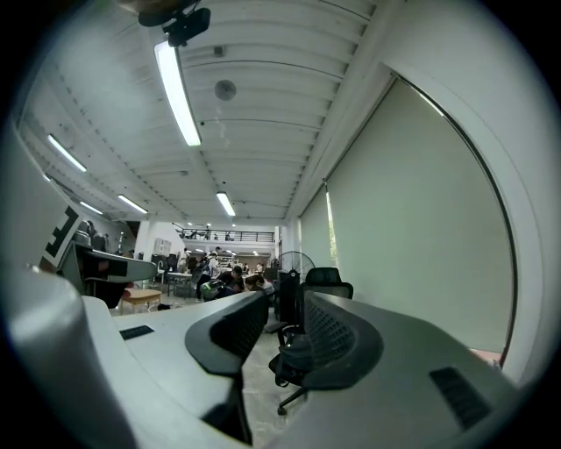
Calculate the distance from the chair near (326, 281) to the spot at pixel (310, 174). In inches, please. 72.7 inches.
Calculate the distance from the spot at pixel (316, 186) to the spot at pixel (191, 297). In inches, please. 201.9 inches.
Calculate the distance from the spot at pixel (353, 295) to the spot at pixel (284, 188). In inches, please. 101.8 inches.
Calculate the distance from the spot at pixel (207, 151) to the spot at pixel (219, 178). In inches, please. 30.3 inches.
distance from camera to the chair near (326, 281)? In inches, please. 48.7 inches.
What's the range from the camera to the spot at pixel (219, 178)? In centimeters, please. 261.8 centimeters.
